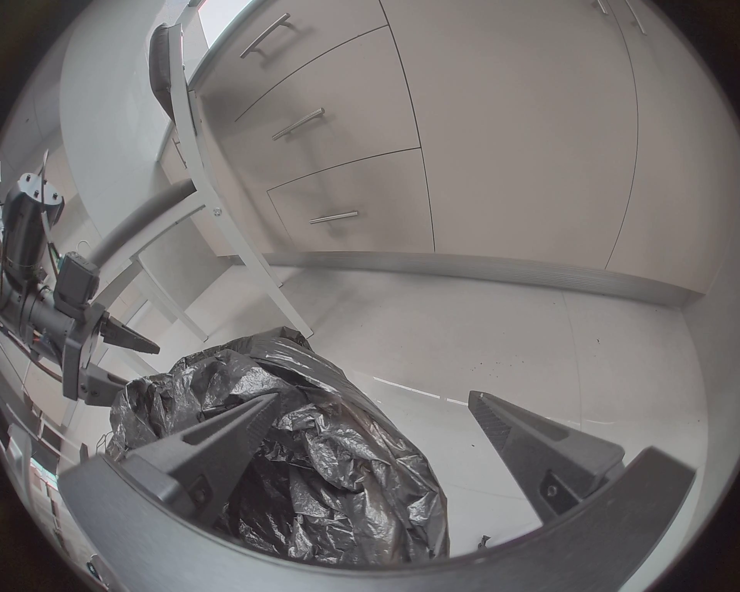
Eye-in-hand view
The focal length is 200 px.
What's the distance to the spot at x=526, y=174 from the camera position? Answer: 24.0cm
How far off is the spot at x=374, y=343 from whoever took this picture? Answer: 44.4cm
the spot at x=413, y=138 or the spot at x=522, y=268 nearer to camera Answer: the spot at x=413, y=138
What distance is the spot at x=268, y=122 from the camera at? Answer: 34.4cm
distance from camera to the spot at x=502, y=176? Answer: 26.3cm
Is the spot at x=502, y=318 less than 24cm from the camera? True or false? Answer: false
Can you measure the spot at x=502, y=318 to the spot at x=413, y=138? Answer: 40.2cm
